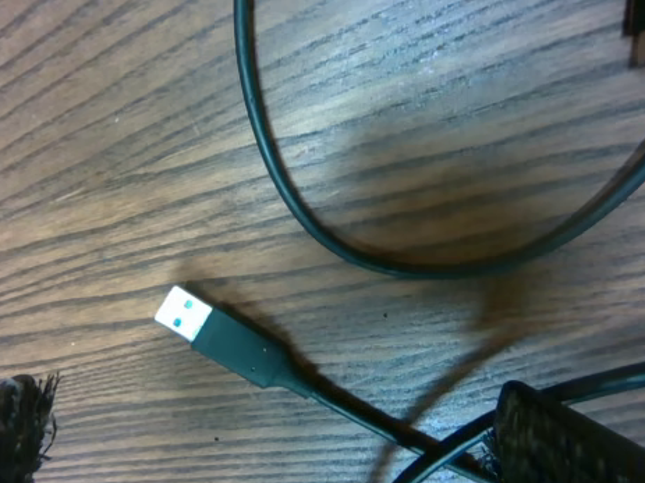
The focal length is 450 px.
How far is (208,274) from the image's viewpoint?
0.135 m

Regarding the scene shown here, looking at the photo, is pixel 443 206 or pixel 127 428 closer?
pixel 443 206

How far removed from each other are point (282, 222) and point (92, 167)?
6.4 centimetres

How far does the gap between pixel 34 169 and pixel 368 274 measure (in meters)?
0.113

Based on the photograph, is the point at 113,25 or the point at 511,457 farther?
the point at 113,25

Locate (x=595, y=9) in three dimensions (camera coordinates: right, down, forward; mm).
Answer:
(60, -51, 104)

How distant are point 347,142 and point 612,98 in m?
0.060

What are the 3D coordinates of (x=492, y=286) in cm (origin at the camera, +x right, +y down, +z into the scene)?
(4.3, 1.1, 12.0)

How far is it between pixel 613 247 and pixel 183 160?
113 millimetres

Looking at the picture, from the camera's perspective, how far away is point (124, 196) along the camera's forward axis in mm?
135

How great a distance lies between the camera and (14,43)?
13.2cm

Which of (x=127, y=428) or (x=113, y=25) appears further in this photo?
(x=127, y=428)

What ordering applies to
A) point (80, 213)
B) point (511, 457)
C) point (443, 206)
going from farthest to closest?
point (80, 213) > point (443, 206) > point (511, 457)

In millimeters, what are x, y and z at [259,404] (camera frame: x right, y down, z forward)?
(-20, 51, 140)

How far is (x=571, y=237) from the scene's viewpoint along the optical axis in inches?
4.48

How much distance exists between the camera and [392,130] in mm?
117

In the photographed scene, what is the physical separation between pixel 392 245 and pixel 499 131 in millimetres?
38

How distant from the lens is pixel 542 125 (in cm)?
11.1

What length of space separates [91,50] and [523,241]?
132mm

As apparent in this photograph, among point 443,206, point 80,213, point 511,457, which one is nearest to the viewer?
point 511,457

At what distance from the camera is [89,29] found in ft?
0.414

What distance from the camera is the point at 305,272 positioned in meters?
0.129

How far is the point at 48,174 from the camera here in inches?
5.45
